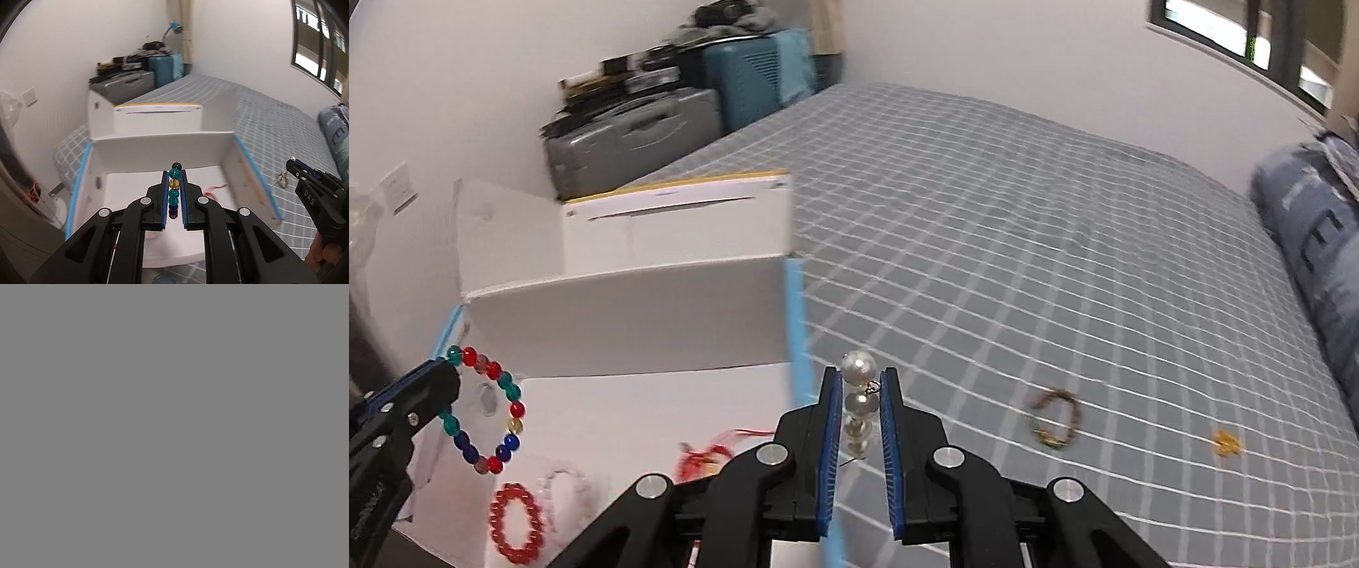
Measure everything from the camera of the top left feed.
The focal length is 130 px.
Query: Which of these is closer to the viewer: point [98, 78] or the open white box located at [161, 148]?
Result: The open white box located at [161, 148] is closer.
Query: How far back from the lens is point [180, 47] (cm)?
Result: Somewhere near 105.6 cm.
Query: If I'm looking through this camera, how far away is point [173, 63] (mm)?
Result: Looks like 1018 mm.
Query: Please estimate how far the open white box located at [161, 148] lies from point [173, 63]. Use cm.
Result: About 100.8 cm, straight-line.
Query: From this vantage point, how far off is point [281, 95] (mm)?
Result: Estimated at 866 mm.
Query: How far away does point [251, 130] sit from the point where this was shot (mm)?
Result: The depth is 579 mm.
